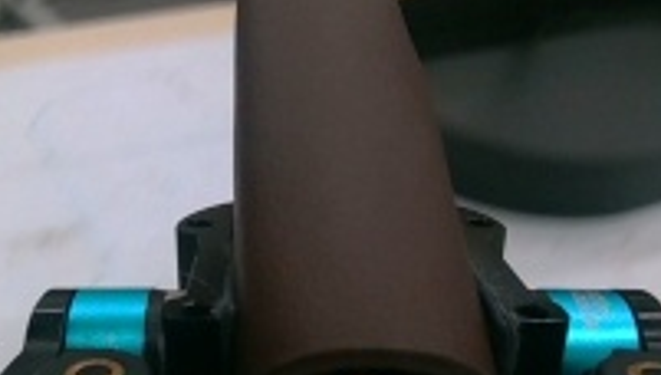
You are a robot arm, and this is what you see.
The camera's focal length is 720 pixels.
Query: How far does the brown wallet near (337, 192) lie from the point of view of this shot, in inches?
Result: 3.4
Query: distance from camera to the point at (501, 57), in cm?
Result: 39.5
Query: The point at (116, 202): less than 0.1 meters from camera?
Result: No
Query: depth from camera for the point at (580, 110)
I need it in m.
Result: 0.360
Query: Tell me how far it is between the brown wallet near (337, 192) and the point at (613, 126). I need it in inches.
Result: 11.7
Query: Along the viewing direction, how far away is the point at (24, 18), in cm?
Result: 164.2
